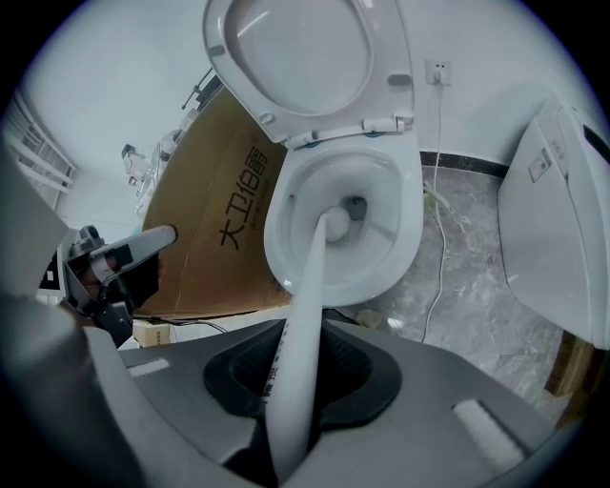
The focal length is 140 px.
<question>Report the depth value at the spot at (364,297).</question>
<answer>22.8 centimeters</answer>
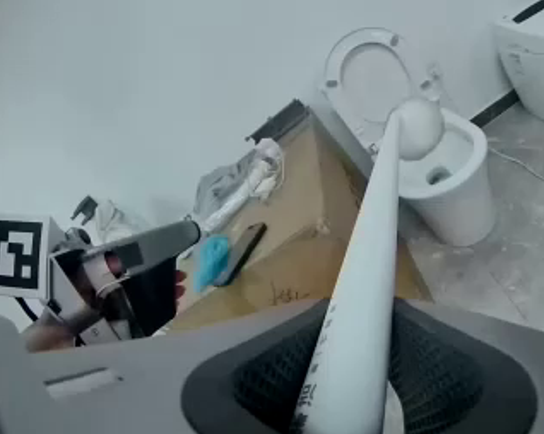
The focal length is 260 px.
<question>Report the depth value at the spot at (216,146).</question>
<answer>125.3 centimeters</answer>
